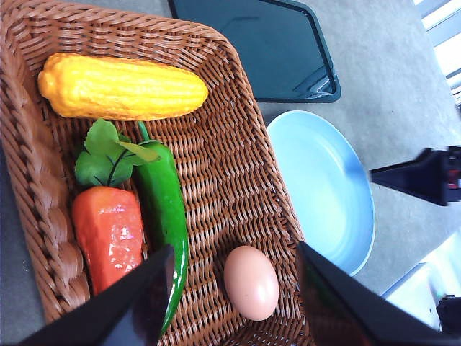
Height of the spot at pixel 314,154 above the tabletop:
0 inches
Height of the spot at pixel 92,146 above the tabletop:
2 inches
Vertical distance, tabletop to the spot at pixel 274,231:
2 inches
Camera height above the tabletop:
10 inches
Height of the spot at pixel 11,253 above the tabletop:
0 inches
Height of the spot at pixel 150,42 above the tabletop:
2 inches
